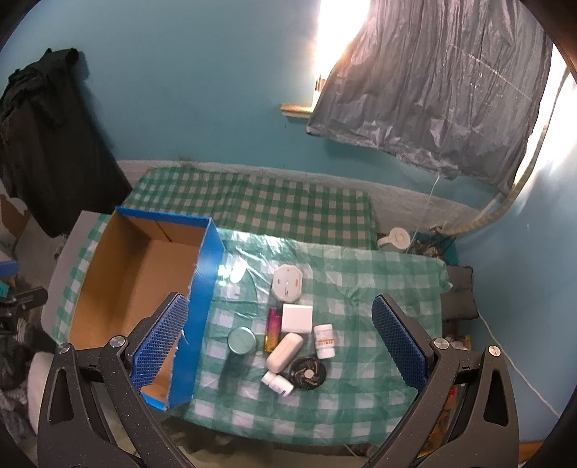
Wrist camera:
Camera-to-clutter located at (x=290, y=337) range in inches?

12.9

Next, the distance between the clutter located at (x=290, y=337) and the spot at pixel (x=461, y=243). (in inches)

51.1

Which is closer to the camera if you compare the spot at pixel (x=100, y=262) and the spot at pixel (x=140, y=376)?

spot at pixel (x=140, y=376)

